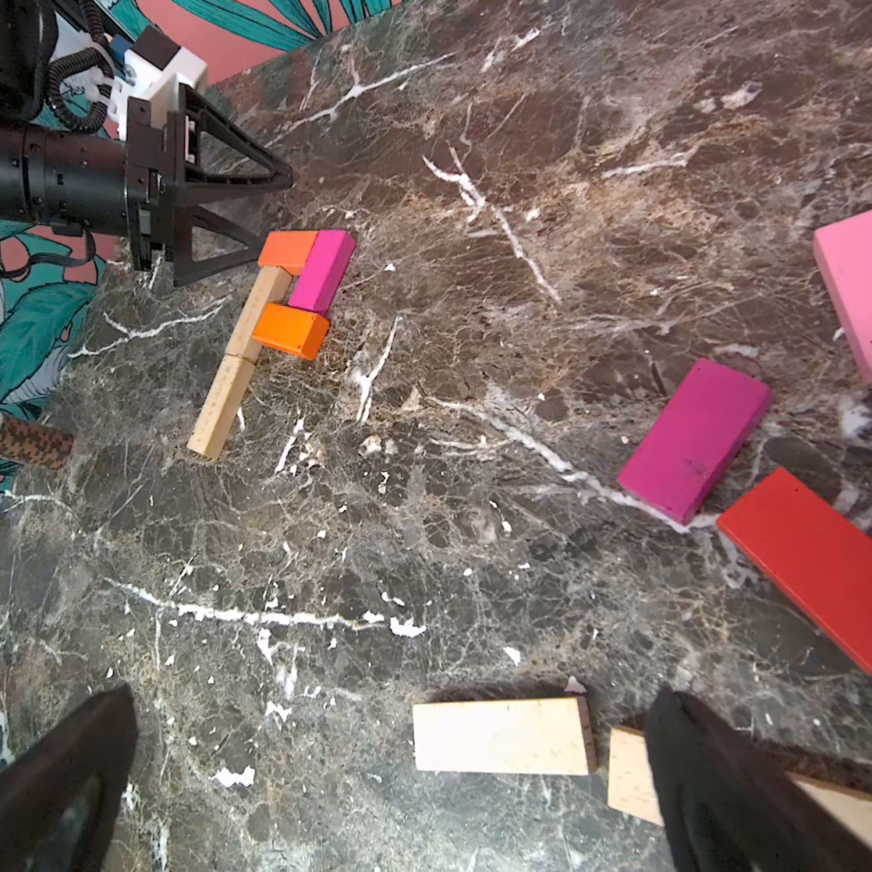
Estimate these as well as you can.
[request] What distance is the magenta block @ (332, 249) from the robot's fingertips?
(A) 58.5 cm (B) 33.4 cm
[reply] B
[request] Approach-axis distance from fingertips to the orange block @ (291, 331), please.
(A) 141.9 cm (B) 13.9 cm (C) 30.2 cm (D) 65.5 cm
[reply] C
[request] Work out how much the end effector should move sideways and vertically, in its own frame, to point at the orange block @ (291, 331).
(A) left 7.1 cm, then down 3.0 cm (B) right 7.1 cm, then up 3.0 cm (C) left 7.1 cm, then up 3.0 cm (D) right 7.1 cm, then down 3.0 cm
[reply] A
